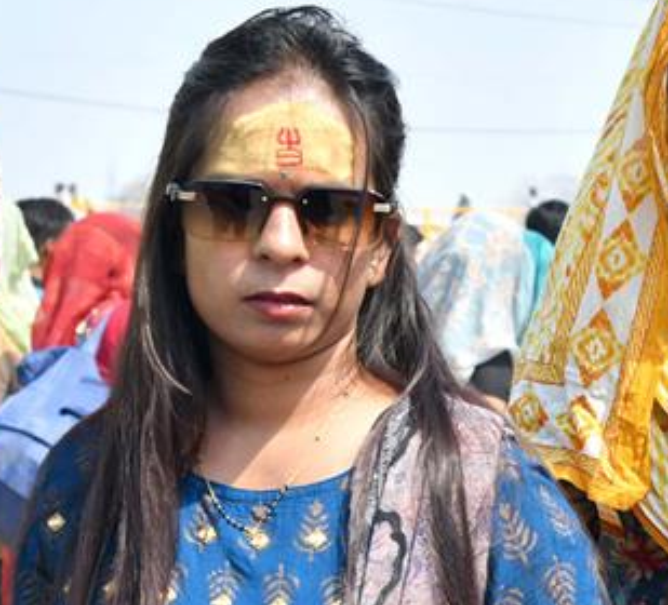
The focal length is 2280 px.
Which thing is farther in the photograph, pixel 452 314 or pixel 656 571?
pixel 452 314

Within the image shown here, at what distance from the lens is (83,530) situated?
2537 millimetres

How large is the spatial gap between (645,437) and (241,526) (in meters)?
1.14

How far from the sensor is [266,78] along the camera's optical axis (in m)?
2.58

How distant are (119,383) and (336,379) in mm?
254

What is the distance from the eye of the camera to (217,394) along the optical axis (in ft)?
8.73

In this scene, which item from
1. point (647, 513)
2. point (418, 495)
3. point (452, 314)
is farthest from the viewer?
point (452, 314)

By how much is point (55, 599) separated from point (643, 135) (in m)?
1.46

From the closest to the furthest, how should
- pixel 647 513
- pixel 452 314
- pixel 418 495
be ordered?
pixel 418 495 < pixel 647 513 < pixel 452 314

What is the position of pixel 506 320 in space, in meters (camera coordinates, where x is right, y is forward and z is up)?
(0.61, 7.97, -0.06)

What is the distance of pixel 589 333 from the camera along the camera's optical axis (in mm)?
3603

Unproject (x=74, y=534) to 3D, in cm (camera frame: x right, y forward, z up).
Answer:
(-29, 257, -26)

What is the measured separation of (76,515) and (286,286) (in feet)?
1.19

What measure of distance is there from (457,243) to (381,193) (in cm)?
559

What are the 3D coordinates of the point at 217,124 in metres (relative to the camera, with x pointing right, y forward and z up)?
(-0.13, 2.58, 0.20)

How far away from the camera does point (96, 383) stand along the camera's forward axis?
5.95m

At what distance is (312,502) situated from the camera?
249 cm

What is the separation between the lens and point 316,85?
2.58 meters

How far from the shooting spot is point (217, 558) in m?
2.47

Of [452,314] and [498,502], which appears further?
[452,314]

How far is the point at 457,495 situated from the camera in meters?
2.46

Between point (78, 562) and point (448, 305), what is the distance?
5432 millimetres

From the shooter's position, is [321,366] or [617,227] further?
[617,227]
